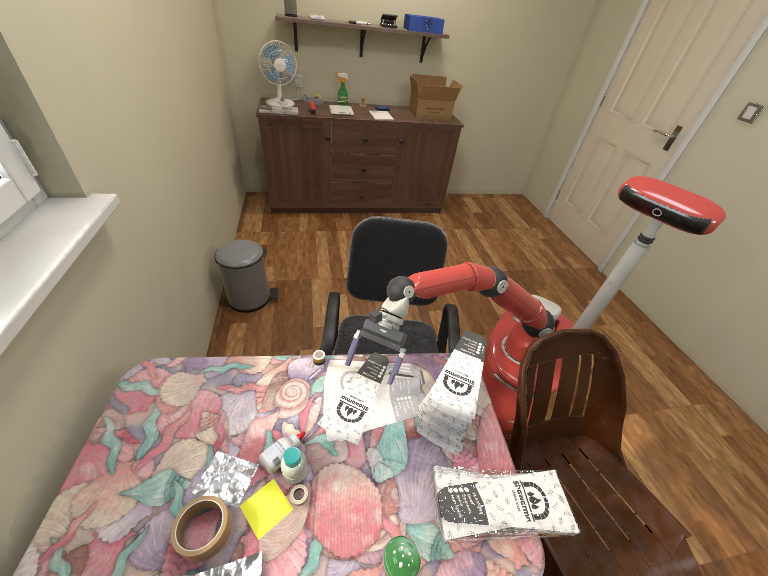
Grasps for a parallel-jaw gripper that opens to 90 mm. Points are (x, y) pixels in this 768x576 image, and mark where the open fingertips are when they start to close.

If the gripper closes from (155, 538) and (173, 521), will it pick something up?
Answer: No

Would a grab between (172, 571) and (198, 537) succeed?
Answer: Yes

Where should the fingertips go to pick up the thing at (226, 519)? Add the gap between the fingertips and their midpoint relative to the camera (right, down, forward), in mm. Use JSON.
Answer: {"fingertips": [[174, 561], [192, 542]], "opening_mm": 33, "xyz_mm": [-359, 472, 607]}

